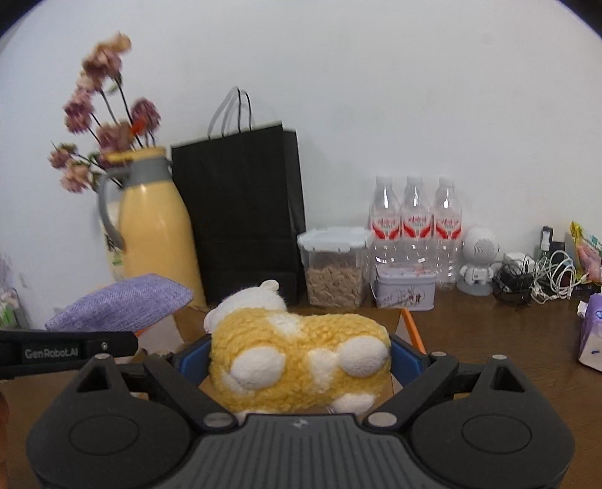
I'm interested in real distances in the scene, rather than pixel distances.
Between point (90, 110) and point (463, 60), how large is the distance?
0.775 metres

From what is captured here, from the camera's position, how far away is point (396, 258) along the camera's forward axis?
519 millimetres

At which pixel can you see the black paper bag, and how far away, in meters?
[241,211], 0.497 meters

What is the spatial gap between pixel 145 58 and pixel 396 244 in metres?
0.819

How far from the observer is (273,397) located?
0.352 feet

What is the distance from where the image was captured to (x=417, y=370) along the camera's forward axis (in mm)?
99

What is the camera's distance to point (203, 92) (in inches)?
20.95

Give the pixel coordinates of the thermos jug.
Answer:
(151, 226)

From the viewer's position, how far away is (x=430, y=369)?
0.080 meters

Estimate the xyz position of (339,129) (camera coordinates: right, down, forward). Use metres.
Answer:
(0.076, -0.287, 0.514)

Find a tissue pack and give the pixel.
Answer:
[591,339]

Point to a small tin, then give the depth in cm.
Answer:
(406, 286), 45.4 cm

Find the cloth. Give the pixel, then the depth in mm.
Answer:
(124, 301), 190 mm

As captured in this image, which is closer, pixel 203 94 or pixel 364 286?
pixel 364 286

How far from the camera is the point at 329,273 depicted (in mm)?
473

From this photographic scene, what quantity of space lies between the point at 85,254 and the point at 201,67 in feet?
2.394

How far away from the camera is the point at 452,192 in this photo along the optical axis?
47.8 centimetres

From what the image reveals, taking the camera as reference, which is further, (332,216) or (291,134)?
(332,216)

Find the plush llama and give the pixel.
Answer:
[297,350]

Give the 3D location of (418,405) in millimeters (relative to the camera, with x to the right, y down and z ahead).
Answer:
(30, 34, 61)

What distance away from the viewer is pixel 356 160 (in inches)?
20.84

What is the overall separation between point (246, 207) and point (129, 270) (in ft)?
0.778

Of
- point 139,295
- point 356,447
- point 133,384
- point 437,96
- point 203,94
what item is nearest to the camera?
point 356,447
